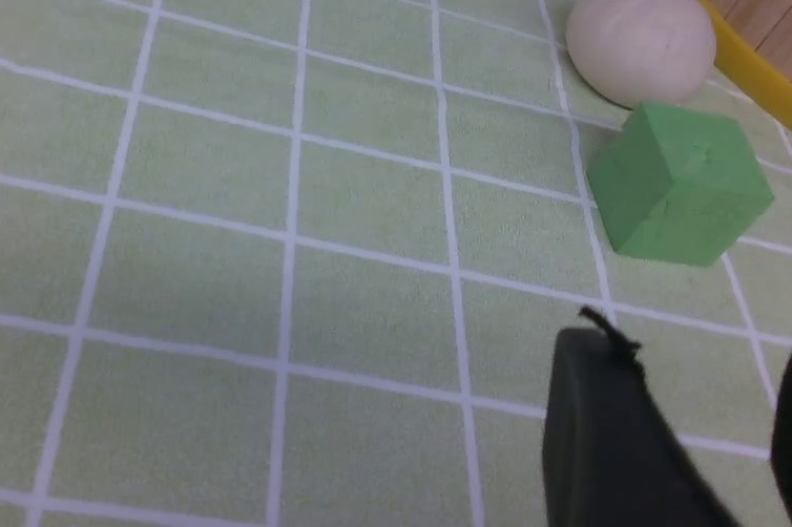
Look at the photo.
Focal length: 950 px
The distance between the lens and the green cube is 27.6 centimeters.
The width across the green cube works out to 5.4 centimeters.
